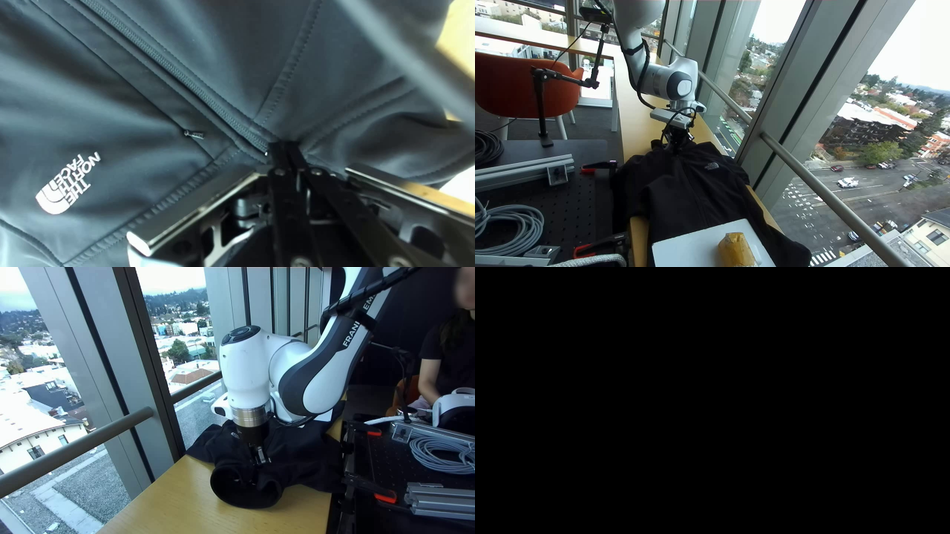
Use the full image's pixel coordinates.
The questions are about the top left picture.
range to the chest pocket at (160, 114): 193 millimetres.
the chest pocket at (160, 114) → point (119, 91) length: 33 millimetres.
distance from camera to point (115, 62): 192 millimetres.
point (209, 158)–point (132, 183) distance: 62 millimetres.
